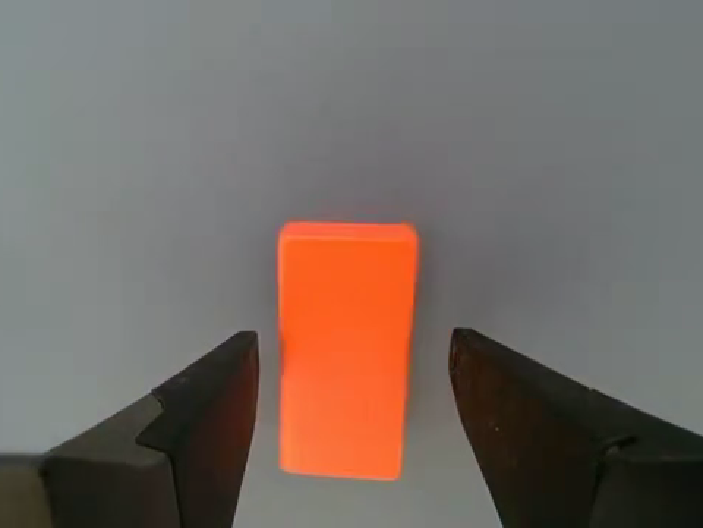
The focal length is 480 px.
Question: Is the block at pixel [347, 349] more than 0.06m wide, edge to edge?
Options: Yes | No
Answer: No

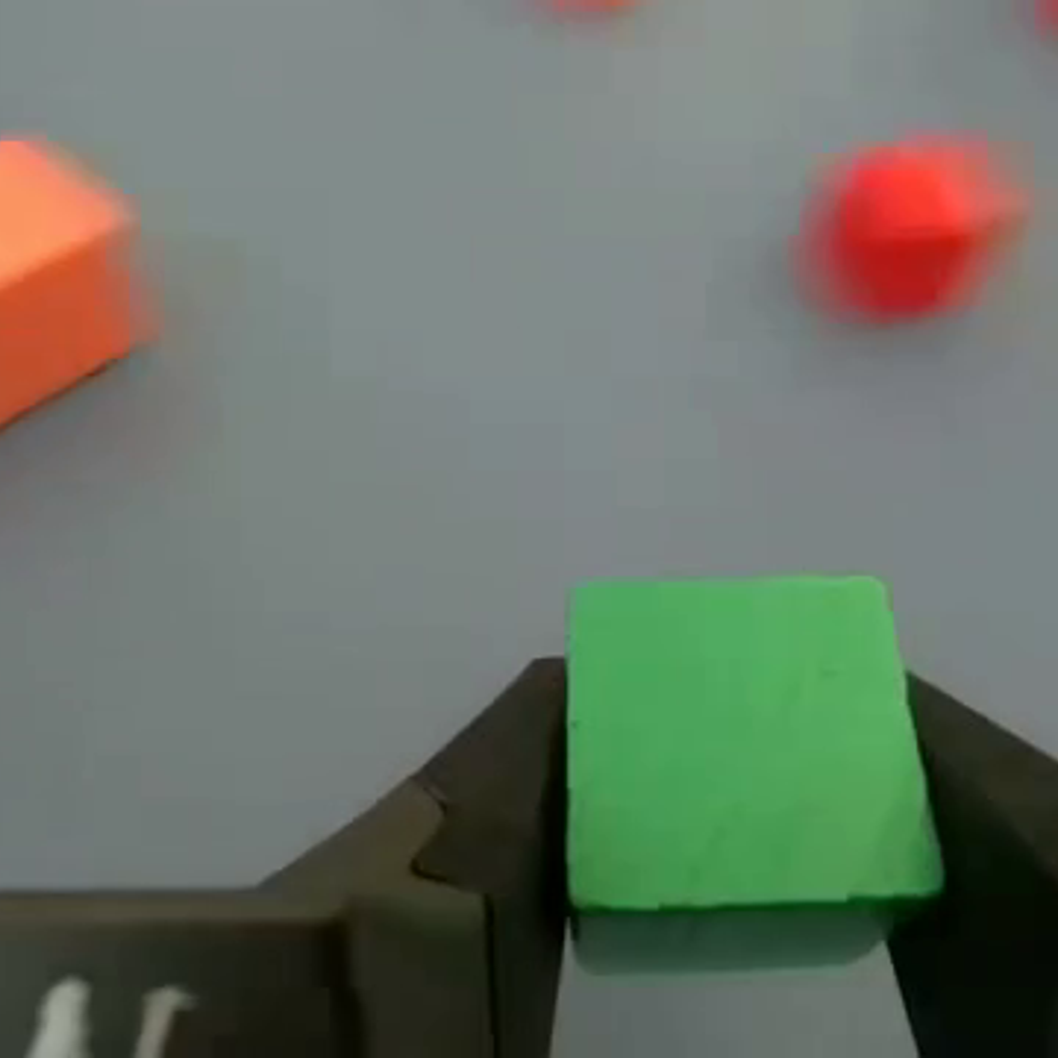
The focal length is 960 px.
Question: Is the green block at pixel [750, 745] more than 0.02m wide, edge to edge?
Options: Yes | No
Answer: Yes

